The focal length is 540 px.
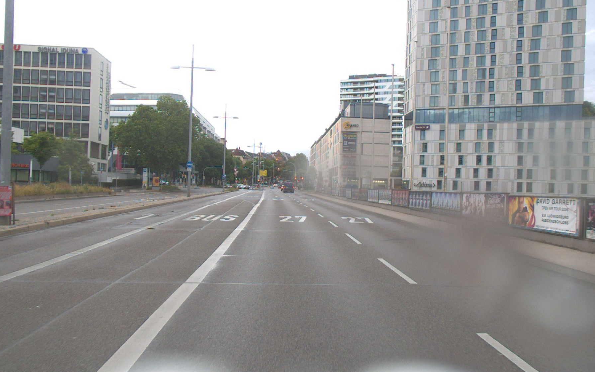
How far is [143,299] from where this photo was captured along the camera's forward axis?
715 centimetres

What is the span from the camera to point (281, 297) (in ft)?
24.2

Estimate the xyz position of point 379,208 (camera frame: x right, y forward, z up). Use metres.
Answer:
(5.11, 33.23, -1.32)

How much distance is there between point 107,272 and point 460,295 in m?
5.90

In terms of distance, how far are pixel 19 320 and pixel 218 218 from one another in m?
17.8

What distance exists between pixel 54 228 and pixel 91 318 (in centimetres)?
1302

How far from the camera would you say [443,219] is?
22.7 meters

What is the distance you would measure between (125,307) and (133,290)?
3.91ft

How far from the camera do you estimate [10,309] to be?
6583 millimetres

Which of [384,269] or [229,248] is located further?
[229,248]

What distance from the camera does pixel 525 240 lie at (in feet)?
45.6

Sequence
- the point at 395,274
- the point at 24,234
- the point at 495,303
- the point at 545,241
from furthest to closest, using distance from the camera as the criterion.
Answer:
the point at 24,234 → the point at 545,241 → the point at 395,274 → the point at 495,303

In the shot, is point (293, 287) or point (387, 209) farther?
point (387, 209)

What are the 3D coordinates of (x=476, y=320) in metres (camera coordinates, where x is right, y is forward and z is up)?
(2.09, 6.26, -1.49)

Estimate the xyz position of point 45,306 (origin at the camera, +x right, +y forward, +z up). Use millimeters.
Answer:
(-3127, 6667, -1425)

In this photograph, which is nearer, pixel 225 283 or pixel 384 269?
pixel 225 283

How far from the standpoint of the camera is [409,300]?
23.6 feet

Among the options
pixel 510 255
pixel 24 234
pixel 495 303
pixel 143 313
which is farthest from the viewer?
pixel 24 234

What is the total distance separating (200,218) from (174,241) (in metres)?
9.46

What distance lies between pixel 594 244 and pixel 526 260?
201 cm

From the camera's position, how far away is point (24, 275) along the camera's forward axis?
883 centimetres

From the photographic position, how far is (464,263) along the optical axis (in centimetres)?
1079

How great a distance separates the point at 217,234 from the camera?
16.4 m
